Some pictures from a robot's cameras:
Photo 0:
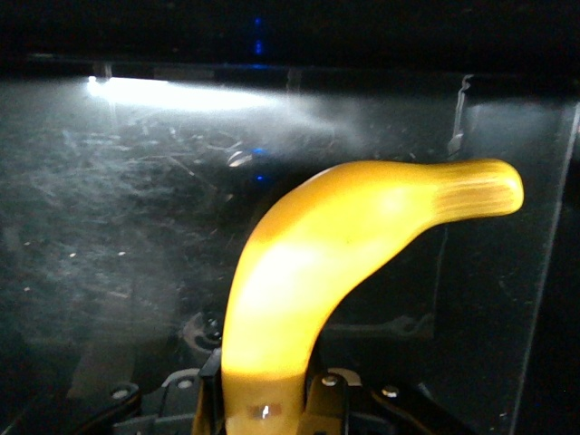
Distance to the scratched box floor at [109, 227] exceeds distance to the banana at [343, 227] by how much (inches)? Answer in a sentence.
The range offset of the scratched box floor at [109, 227] beyond the banana at [343, 227] is 1.5 inches.

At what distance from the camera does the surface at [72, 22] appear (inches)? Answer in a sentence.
The surface at [72, 22] is at a depth of 3.8 inches.

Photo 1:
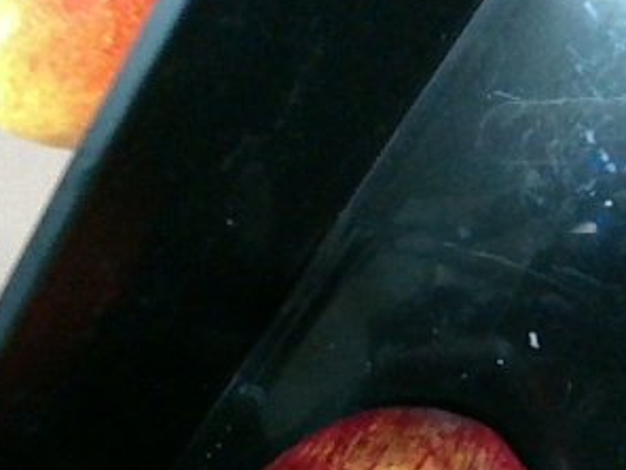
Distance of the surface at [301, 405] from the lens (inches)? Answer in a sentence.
The surface at [301, 405] appears at a camera distance of 8.3 inches.

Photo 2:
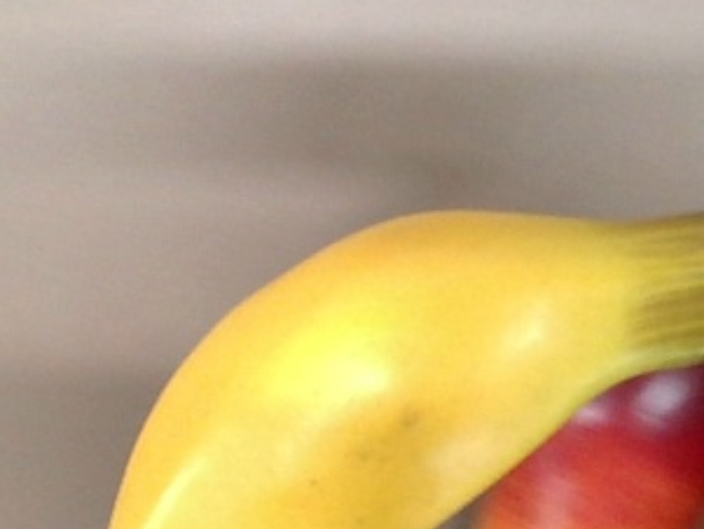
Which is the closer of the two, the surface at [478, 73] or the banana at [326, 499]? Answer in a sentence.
Of the surface at [478, 73] and the banana at [326, 499], the lower depth value goes to the banana at [326, 499].

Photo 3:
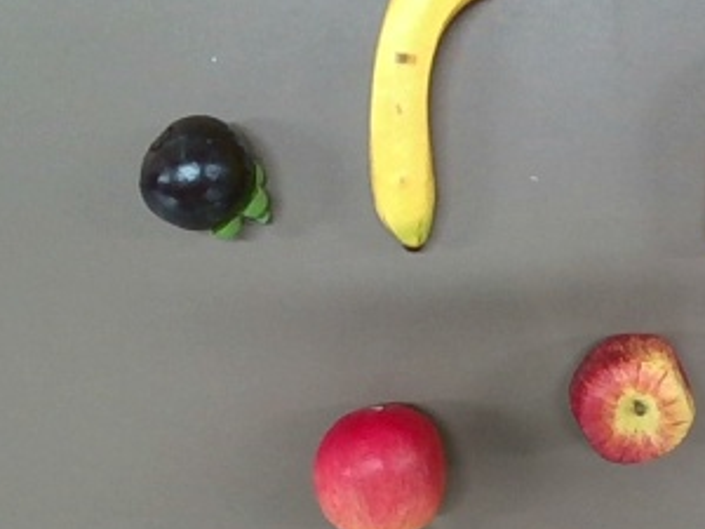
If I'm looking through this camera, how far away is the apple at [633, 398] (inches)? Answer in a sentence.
Along the camera's viewing axis, the apple at [633, 398] is 18.5 inches out.

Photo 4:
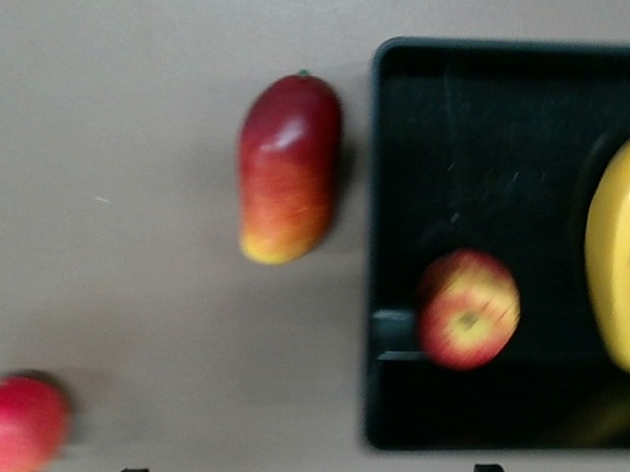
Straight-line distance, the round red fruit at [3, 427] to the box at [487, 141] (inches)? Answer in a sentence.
Going straight from the round red fruit at [3, 427] to the box at [487, 141] covers 15.5 inches.

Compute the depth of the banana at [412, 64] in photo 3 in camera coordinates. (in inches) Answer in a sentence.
The banana at [412, 64] in photo 3 sits 19.1 inches from the camera.

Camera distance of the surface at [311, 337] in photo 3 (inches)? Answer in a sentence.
The surface at [311, 337] in photo 3 has a depth from the camera of 22.3 inches.

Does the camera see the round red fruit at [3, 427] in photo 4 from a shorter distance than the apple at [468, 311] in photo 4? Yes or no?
no

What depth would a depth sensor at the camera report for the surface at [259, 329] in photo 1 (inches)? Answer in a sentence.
The surface at [259, 329] in photo 1 is at a depth of 8.2 inches.

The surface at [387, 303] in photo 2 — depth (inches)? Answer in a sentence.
The camera sees the surface at [387, 303] in photo 2 at a depth of 4.1 inches.

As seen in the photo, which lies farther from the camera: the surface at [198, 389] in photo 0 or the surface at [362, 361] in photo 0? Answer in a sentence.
Ranking the surface at [198, 389] in photo 0 and the surface at [362, 361] in photo 0 by depth, the farther comes out as the surface at [362, 361] in photo 0.

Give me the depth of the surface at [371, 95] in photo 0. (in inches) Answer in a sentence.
The camera is separated from the surface at [371, 95] in photo 0 by 5.4 inches.

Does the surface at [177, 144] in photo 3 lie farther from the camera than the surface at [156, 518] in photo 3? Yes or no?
no

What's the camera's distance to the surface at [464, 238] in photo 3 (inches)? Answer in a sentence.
The z-distance from the camera to the surface at [464, 238] in photo 3 is 21.1 inches.

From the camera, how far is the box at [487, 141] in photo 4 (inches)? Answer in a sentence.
Relative to the camera, the box at [487, 141] in photo 4 sits at a depth of 14.4 inches.

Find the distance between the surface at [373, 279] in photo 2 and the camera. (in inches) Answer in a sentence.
The surface at [373, 279] in photo 2 sits 4.2 inches from the camera.

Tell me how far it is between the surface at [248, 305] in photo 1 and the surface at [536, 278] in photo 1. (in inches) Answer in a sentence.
The vector from the surface at [248, 305] in photo 1 to the surface at [536, 278] in photo 1 has a length of 2.6 inches.

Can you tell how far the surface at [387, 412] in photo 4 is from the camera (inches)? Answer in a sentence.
The picture puts the surface at [387, 412] in photo 4 at a depth of 14.2 inches.

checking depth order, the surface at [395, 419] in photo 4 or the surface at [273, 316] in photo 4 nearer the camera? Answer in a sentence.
Of the surface at [395, 419] in photo 4 and the surface at [273, 316] in photo 4, the one in front from the camera's view is the surface at [395, 419] in photo 4.

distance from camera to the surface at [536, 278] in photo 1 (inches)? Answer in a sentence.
The picture puts the surface at [536, 278] in photo 1 at a depth of 7.4 inches.

